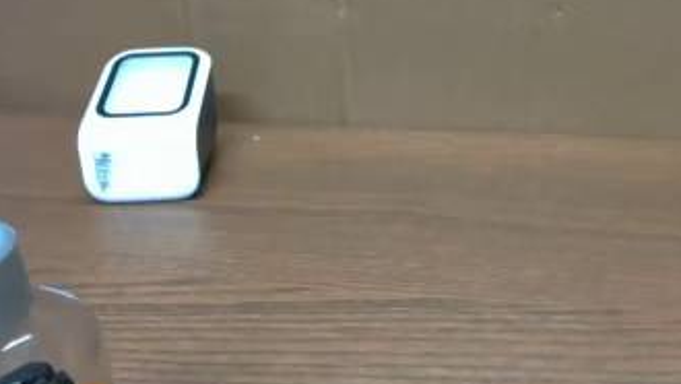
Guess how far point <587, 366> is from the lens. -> 349 mm
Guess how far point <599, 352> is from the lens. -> 357 mm
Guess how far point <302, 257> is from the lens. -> 461 mm
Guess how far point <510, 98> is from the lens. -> 603 mm
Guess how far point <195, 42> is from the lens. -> 660 mm
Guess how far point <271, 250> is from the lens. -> 472 mm
